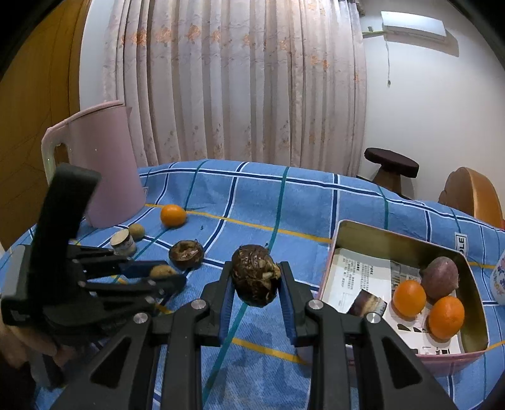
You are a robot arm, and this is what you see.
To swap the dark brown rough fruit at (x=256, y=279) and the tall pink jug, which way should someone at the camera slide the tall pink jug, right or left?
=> right
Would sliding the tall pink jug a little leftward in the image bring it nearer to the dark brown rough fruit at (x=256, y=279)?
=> no
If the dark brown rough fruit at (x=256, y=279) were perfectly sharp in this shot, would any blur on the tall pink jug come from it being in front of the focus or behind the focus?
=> behind the focus
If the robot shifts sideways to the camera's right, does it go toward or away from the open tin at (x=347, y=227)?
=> toward
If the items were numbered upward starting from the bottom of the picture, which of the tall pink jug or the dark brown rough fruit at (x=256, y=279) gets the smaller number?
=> the dark brown rough fruit
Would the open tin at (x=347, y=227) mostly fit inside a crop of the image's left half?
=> no
